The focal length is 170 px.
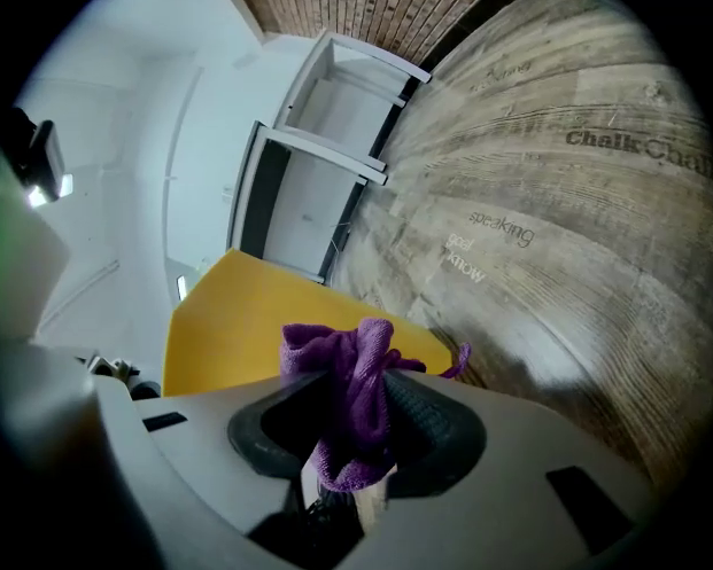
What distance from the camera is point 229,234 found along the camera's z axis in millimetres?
878

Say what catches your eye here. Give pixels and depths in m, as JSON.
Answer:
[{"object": "bunched purple cloth", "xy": [348, 384], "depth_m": 0.096}]

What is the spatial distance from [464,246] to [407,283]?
6.11 inches

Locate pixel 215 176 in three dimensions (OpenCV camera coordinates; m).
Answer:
(-1.366, -1.048, 1.226)

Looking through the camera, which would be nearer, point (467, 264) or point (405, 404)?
point (405, 404)

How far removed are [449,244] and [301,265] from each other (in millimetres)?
1770

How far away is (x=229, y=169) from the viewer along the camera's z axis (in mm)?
1220

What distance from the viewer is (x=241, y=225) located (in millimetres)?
887

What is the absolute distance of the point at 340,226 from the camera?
1656 millimetres

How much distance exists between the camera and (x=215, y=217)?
1.427m

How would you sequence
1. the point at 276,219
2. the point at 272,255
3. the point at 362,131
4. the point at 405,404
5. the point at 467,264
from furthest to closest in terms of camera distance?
the point at 272,255
the point at 276,219
the point at 362,131
the point at 467,264
the point at 405,404

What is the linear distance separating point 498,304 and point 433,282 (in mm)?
132

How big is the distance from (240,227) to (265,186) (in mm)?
371

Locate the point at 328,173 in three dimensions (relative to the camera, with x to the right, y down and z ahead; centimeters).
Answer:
(-25.2, -101.3, 140.1)

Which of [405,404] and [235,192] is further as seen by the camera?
[235,192]

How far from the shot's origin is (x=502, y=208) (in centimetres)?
19.0

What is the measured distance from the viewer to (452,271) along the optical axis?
0.848 ft

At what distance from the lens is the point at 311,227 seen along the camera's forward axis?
1.652 meters
